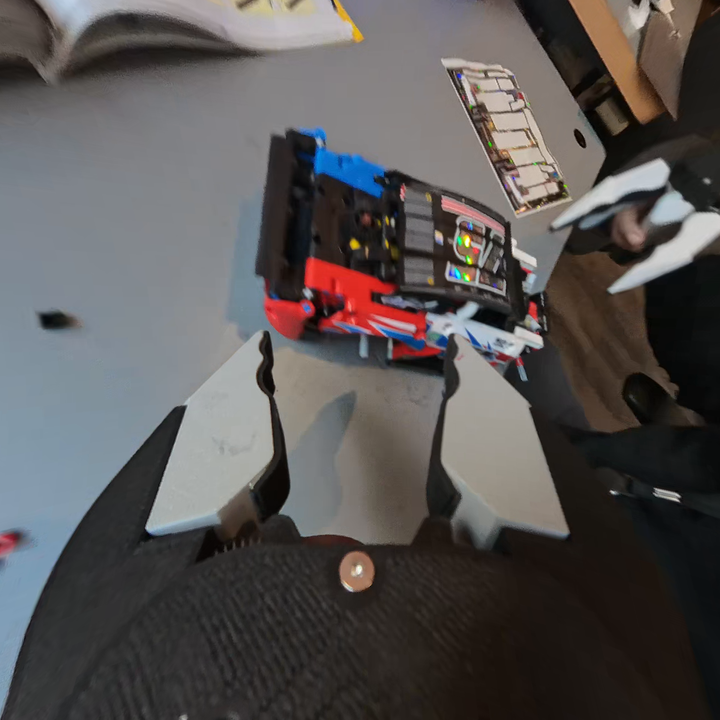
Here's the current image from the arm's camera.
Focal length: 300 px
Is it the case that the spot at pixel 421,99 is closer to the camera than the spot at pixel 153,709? No
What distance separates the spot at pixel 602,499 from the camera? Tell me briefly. The camera is 65 millimetres from the spot at pixel 602,499.
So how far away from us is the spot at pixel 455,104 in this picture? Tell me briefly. About 343 millimetres from the camera.
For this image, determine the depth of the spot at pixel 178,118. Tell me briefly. Estimated at 191 millimetres.
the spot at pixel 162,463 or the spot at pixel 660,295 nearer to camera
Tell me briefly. The spot at pixel 162,463 is closest.
